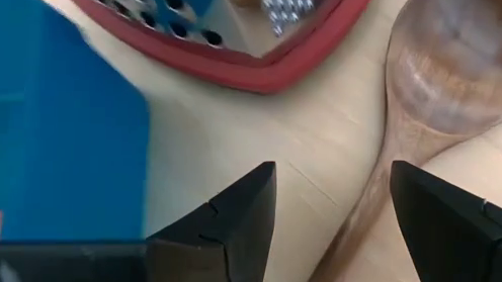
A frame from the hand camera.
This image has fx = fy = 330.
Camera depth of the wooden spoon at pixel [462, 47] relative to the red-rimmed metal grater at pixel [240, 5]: farther.
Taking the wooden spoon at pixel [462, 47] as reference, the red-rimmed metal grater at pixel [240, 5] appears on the left side in the photo.
